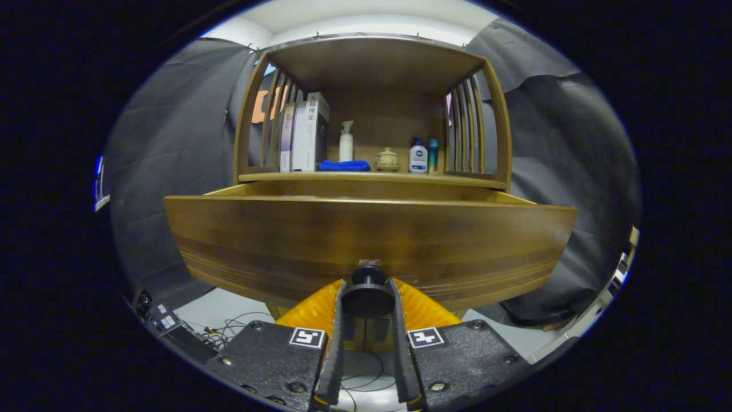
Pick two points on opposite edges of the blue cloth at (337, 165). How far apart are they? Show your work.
Real span ≈ 14.1 cm
Edge pixels: (318, 165), (369, 165)
Span in the image = 369 - 318 = 51 px
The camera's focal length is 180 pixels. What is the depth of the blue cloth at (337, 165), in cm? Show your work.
Depth = focal length × real span / span in the image = 180 × 14.1 / 51 = 49.8 cm
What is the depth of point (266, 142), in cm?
38.2
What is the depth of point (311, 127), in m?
0.440
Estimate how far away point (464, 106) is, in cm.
41.8
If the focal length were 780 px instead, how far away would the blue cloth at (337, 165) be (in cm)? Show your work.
Depth = focal length × real span / span in the image = 780 × 14.1 / 51 = 215.6 cm
